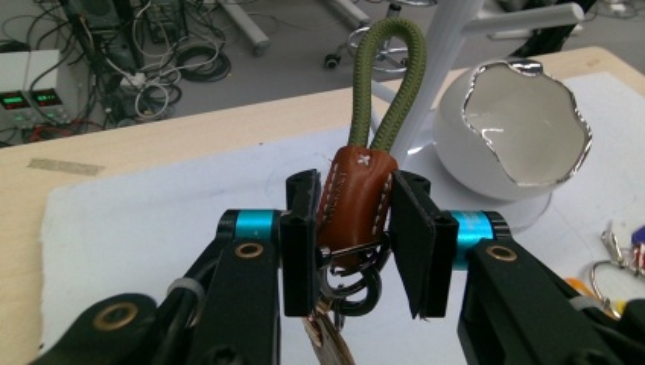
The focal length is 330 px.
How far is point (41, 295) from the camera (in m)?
0.241
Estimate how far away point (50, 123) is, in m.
1.112
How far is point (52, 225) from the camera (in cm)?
27.0
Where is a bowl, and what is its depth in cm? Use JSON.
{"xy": [511, 131], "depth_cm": 35.3}
